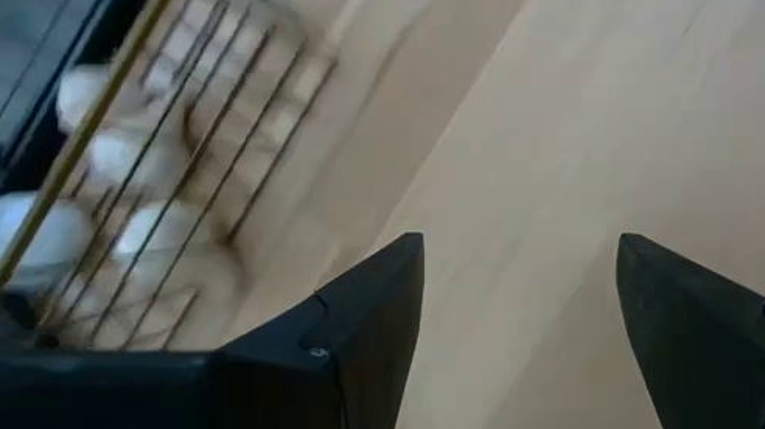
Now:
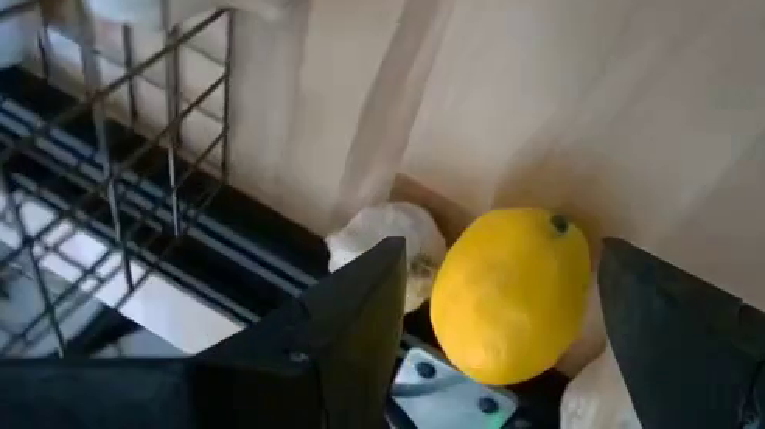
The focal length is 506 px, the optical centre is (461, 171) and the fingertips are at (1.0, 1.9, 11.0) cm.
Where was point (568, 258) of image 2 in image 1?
out of view
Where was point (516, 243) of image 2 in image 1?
out of view
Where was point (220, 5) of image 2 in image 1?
[195, 281]
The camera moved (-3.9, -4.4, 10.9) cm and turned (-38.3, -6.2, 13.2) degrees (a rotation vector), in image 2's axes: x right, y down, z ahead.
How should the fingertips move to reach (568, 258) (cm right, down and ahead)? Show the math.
In image 1: out of view, so can't triangulate
Depth ≈ 15.4 cm
Right of the camera = (x - centre x) · depth / focal length = (568 - 461) · 15.4 / 506 = 3.3 cm
Down from the camera = (y - centre y) · depth / focal length = (258 - 171) · 15.4 / 506 = 2.6 cm
From the fingertips = (right, down, depth) - fingertips = (3.3, 2.6, 15.4) - (1.0, 1.9, 11.0) = (2.3, 0.7, 4.4) cm
Would closing now pinch that exact spot? no
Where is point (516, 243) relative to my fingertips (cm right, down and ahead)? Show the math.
In image 1: out of view, so can't triangulate
Depth ≈ 15.3 cm
Right of the camera = (x - centre x) · depth / focal length = (516 - 461) · 15.3 / 506 = 1.7 cm
Down from the camera = (y - centre y) · depth / focal length = (243 - 171) · 15.3 / 506 = 2.2 cm
From the fingertips = (right, down, depth) - fingertips = (1.7, 2.2, 15.3) - (1.0, 1.9, 11.0) = (0.7, 0.3, 4.3) cm
Would closing now pinch that exact spot? no
